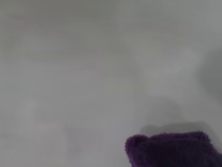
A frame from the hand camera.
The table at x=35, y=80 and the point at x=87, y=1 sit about 6.8 centimeters from each other.
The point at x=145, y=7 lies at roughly 24.9 centimeters from the camera.
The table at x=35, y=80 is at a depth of 24.6 centimeters.
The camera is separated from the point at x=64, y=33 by 24.7 centimeters.
